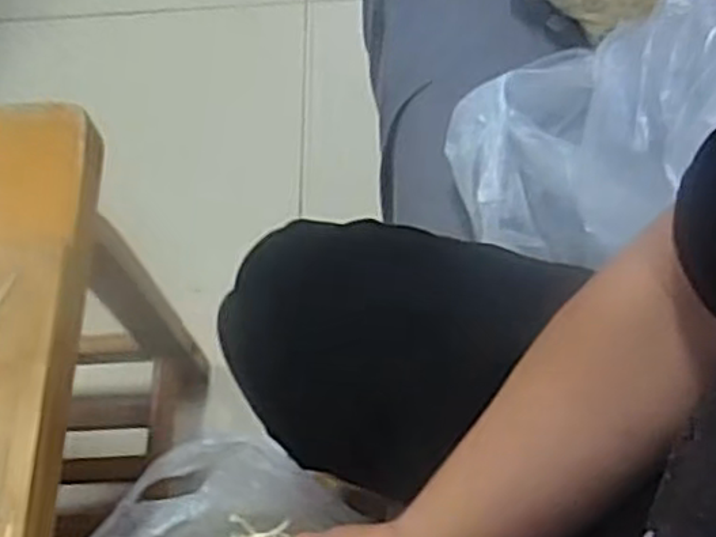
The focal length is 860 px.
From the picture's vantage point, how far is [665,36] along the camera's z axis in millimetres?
555

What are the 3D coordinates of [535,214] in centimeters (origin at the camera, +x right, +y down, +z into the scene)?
(13.5, -4.0, 64.0)

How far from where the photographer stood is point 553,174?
2.033 ft

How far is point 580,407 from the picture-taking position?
0.37 metres

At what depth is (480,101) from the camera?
0.64 m

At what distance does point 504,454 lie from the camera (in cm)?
39.7

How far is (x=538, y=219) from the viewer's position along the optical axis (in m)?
0.64

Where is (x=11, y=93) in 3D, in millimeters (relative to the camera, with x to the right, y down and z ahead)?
(-507, -256, 1320)

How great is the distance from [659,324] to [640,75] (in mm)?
262

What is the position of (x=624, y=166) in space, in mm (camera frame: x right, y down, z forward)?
(174, -65, 553)

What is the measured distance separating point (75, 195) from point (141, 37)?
79.4 centimetres

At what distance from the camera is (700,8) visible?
0.54 meters

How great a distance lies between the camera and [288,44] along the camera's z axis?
1.34 metres

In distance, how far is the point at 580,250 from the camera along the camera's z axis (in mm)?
601

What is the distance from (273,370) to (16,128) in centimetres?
26.2
